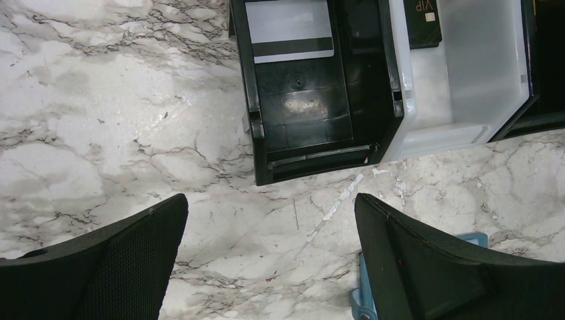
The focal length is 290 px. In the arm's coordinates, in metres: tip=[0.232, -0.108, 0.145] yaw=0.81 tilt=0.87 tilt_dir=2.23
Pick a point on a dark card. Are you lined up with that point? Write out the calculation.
Dark card: pixel (422, 17)
Spot straight below the gripper: (253, 182)
Error right in the picture ~ 0.177 m
Error up in the picture ~ 0.169 m
Picture right, in the arm's axes = (cos(yaw), sin(yaw)) = (cos(0.81), sin(0.81)) = (0.689, 0.724)
Picture up, in the arm's axes = (-sin(yaw), cos(yaw)) = (-0.724, 0.689)
Move = error right * picture right + error up * picture up = 0.177 * (0.689, 0.724) + 0.169 * (-0.724, 0.689) = (0.000, 0.245) m
New position = tip + move = (0.232, -0.108) + (0.000, 0.245) = (0.232, 0.137) m
Length of the move = sqrt(0.000**2 + 0.245**2) = 0.245 m
Lined up (within 0.02 m)? 0.245 >= 0.02, so no
